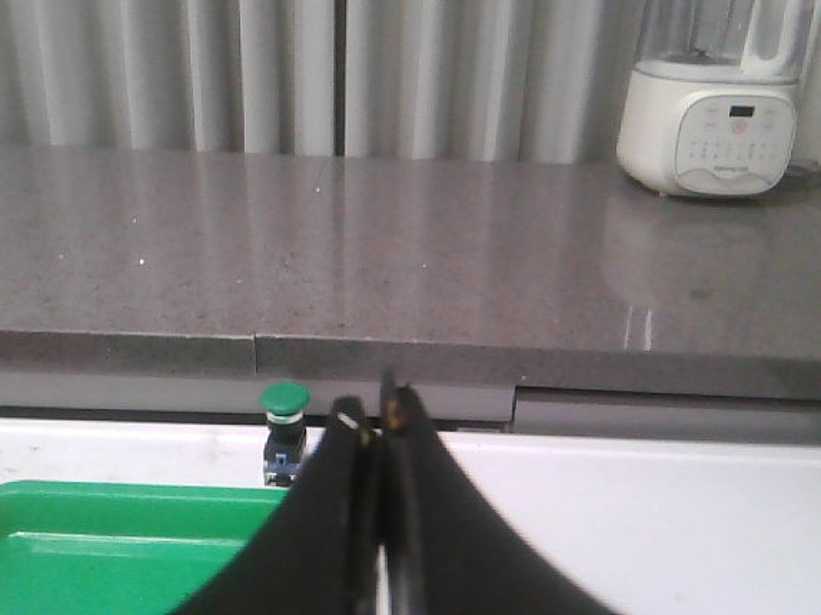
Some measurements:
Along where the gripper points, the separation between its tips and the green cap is 368mm.
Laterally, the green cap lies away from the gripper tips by 67mm to the left.
